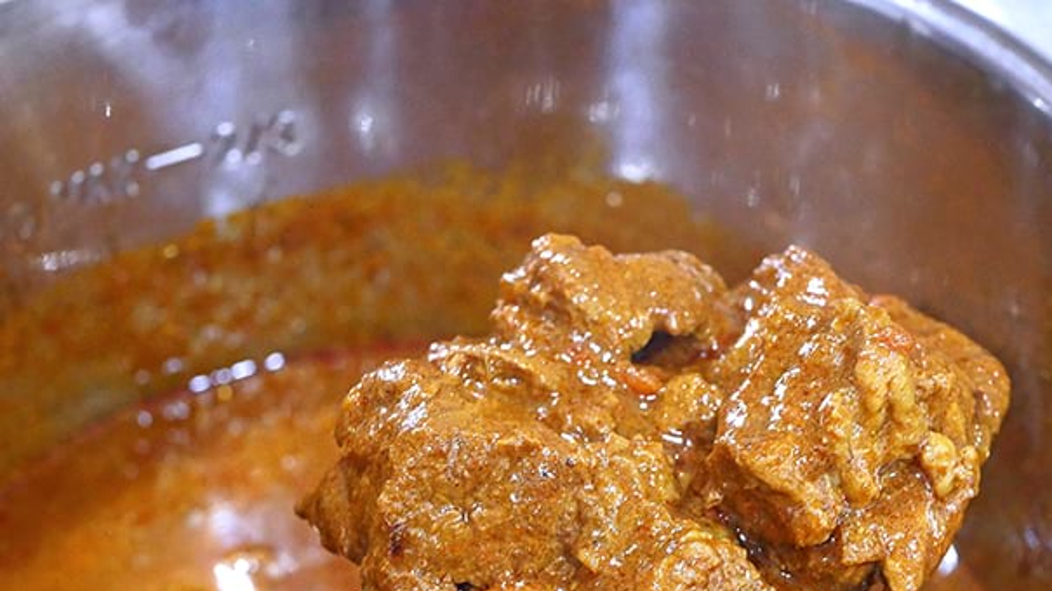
[request] I want to know how far the food on spoon is from the camera. Measure in mm.
[reply] 325 mm
